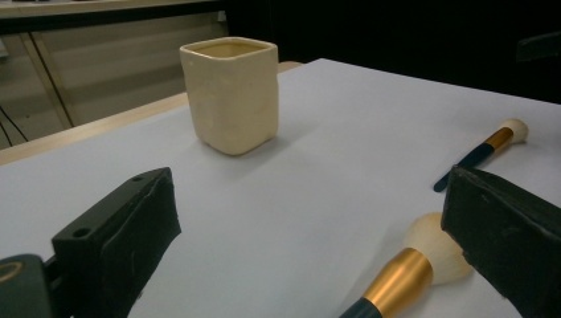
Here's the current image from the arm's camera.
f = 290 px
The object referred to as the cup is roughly 138 mm long.
